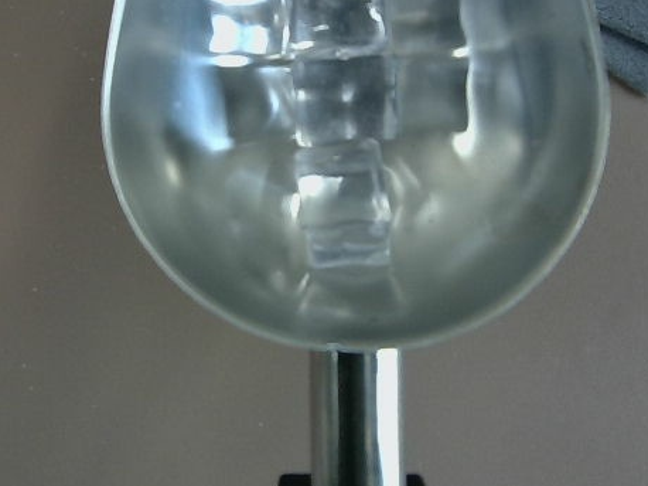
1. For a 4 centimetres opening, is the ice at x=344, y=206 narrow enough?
yes
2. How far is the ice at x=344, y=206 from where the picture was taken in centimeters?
approximately 13.2 centimetres
